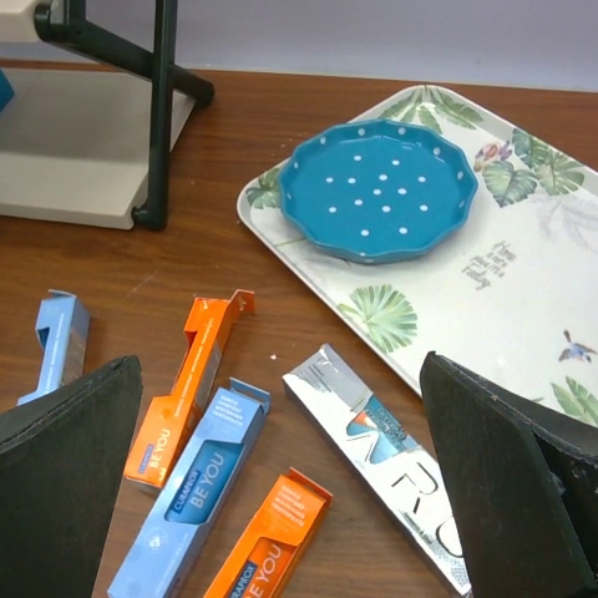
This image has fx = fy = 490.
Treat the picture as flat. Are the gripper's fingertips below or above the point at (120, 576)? Above
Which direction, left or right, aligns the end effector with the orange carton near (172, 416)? Left
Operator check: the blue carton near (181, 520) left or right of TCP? Left
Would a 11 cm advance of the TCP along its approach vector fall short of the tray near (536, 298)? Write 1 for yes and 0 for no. 1
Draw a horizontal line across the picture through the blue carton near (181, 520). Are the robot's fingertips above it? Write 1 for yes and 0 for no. 1
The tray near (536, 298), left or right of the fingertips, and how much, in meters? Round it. Right by 0.22 m
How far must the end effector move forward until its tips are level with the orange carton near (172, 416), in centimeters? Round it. 9 cm
